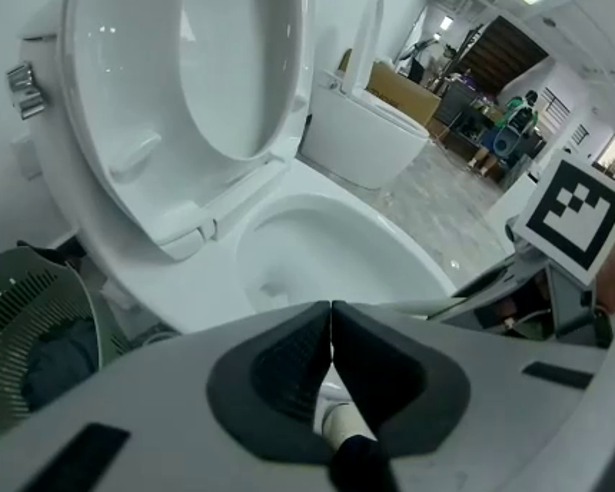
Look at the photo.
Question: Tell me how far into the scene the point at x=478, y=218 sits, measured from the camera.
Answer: 66.0 in

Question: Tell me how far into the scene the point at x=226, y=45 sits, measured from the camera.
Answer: 7.4 in

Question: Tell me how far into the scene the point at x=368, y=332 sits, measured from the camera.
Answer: 3.3 in

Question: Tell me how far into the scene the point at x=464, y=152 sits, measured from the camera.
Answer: 118.1 in

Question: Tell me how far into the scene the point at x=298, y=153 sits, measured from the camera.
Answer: 47.5 in

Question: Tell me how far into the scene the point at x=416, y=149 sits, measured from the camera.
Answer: 39.5 in

